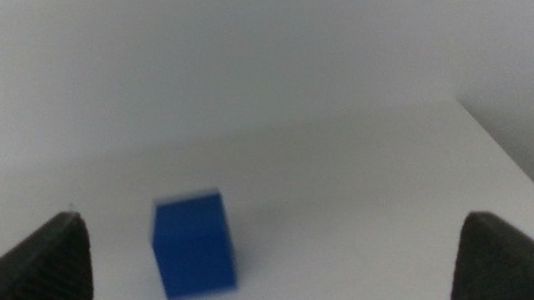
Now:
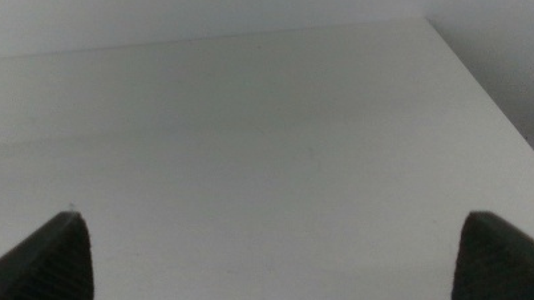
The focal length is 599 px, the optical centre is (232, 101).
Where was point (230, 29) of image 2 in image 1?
[262, 124]
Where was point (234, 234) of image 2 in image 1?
out of view
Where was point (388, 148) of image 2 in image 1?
[428, 239]
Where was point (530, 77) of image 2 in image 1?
out of view
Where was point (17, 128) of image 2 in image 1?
hidden
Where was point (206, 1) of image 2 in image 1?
[238, 99]
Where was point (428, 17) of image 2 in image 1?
[457, 102]
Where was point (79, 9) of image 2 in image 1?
[117, 113]
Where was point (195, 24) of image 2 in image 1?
[228, 121]
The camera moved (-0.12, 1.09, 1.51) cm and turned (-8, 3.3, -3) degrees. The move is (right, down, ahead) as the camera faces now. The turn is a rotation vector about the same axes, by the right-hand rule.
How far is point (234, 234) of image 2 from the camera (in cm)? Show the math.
In image 1: out of view, so can't triangulate
Depth by eye ≈ 37.0 cm
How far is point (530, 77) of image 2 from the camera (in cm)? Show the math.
In image 1: out of view, so can't triangulate
Depth by eye ≈ 67.8 cm
